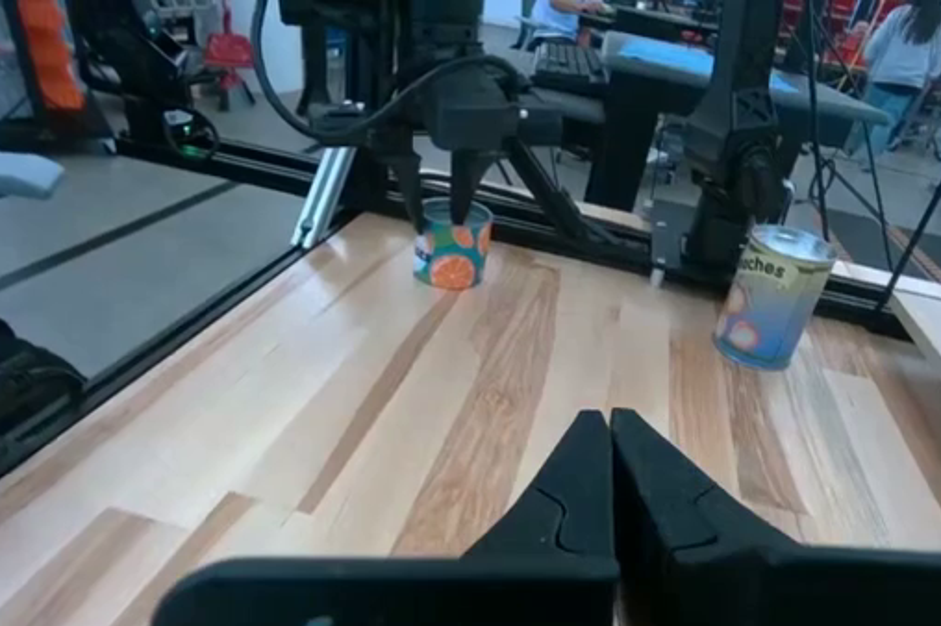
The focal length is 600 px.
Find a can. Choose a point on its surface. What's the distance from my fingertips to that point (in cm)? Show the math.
Where the fingertips would meet: at (596, 441), depth ≈ 10.9 cm
Can: at (784, 267), depth ≈ 44.9 cm
Forward = object depth − fingertip depth = 44.9 − 10.9 = 34.0 cm
Right of the fingertips ≈ 17.4 cm
Down from the fingertips ≈ -7.2 cm
Distance = √(forward² + right² + down²) = √(34.0² + 17.4² + (-7.2)²) = 38.9 cm
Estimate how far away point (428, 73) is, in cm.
40.5
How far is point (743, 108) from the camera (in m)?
0.520
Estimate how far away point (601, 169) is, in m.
1.045
